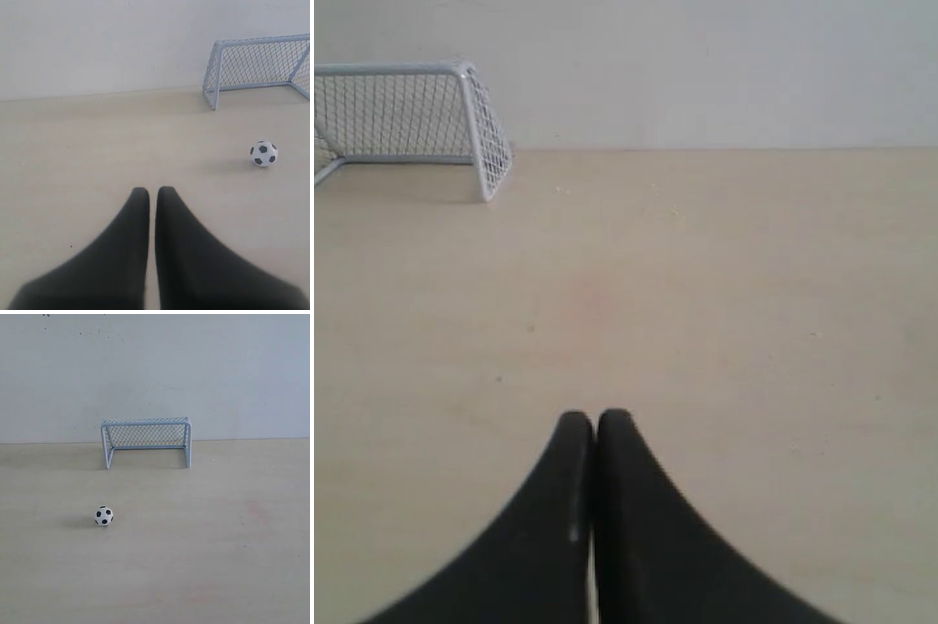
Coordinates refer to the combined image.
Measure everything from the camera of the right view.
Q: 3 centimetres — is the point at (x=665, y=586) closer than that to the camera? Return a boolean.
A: False
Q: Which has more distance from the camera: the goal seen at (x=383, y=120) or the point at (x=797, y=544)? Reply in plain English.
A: In this photo, of the point at (x=797, y=544) and the goal seen at (x=383, y=120), the more distant one is the goal seen at (x=383, y=120).
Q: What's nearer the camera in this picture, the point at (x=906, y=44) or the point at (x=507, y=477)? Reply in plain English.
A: Depth-wise, of the point at (x=906, y=44) and the point at (x=507, y=477), the nearer is the point at (x=507, y=477).
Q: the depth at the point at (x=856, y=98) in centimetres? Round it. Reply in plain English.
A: Seen from the camera, the point at (x=856, y=98) lies at a depth of 60 centimetres.
